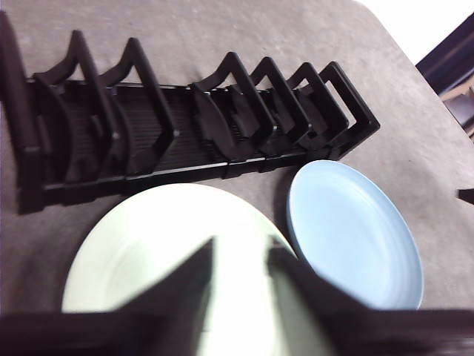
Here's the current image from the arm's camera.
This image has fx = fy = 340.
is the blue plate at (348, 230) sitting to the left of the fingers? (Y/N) N
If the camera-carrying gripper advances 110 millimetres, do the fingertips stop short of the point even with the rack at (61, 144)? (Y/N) Y
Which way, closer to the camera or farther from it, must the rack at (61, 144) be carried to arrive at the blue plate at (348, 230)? farther
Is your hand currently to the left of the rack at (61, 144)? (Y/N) N
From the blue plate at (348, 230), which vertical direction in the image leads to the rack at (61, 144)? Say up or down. up
